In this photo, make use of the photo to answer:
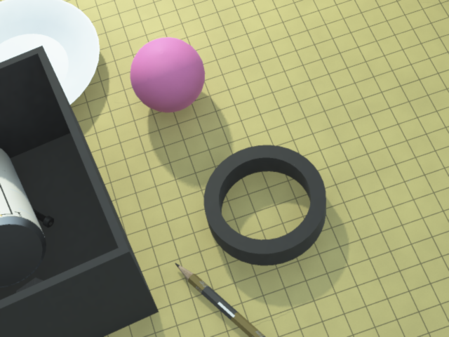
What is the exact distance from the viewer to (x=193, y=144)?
766 millimetres

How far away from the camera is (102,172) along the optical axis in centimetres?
76.2

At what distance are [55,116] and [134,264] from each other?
0.205m

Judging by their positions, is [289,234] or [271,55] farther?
[271,55]

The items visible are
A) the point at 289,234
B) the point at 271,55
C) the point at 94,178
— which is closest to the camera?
the point at 94,178

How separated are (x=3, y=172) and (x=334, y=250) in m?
0.276

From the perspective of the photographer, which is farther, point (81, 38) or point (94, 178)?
point (81, 38)

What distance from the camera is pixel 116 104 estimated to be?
796 millimetres

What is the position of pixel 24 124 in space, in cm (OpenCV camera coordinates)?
(-17.4, -3.8, 74.6)

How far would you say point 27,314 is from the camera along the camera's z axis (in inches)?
23.66

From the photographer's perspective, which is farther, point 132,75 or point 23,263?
point 132,75

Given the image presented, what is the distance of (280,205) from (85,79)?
218 millimetres

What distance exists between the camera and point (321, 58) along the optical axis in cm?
79.8

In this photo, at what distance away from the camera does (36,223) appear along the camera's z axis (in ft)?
2.139

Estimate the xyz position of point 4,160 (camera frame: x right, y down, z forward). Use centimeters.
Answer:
(-18.3, -0.7, 71.3)

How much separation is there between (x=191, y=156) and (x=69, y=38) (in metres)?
0.181

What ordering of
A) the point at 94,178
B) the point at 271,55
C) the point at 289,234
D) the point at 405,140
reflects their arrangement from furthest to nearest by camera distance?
the point at 271,55, the point at 405,140, the point at 289,234, the point at 94,178

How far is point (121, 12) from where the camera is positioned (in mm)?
851

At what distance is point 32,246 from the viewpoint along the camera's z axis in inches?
25.65

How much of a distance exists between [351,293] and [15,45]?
1.335ft

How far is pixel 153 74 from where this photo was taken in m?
0.734

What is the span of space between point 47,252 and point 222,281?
0.152 metres

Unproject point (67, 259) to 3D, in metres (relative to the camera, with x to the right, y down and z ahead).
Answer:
(-0.132, 0.076, 0.720)
